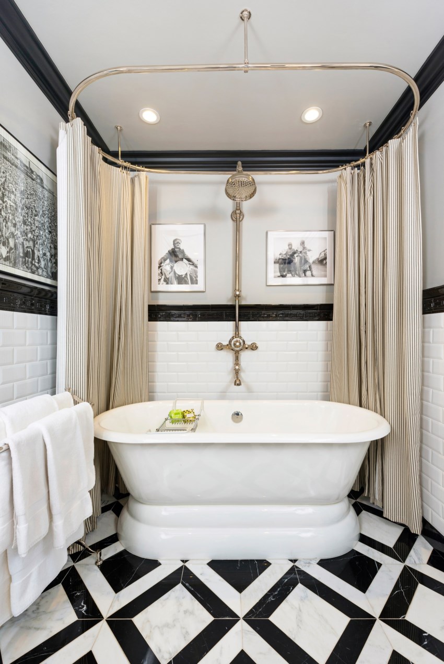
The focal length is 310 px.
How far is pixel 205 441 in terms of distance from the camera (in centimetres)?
143

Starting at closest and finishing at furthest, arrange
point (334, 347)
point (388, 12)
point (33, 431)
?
point (33, 431) < point (388, 12) < point (334, 347)

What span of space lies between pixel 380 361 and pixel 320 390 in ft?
1.97

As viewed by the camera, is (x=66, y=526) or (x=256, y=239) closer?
(x=66, y=526)

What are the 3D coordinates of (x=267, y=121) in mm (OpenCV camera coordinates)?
(305, -1405, 2043)

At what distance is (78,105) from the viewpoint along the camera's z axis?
6.23 feet

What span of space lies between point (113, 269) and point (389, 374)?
1.88 m

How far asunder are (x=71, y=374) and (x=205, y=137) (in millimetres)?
1864

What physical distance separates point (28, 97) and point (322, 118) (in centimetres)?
170

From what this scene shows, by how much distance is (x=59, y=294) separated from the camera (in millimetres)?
1591

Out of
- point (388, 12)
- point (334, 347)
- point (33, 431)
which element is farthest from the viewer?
point (334, 347)

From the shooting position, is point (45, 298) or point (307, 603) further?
point (45, 298)

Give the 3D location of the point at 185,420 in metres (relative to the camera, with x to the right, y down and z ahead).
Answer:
(-0.24, 0.59, 2.06)

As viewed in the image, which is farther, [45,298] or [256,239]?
[256,239]

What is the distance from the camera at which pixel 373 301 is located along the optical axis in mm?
1976

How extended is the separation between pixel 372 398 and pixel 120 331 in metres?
1.72

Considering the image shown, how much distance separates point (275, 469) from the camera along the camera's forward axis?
1501 mm

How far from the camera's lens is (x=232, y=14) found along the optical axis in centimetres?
138

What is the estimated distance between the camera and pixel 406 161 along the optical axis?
170 centimetres

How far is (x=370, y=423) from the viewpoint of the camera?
1.78 metres

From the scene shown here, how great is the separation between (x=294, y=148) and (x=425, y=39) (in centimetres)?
95

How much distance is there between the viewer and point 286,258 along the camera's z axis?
7.95 ft

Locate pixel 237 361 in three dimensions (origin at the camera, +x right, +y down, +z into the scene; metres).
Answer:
(0.12, 0.22, 2.34)
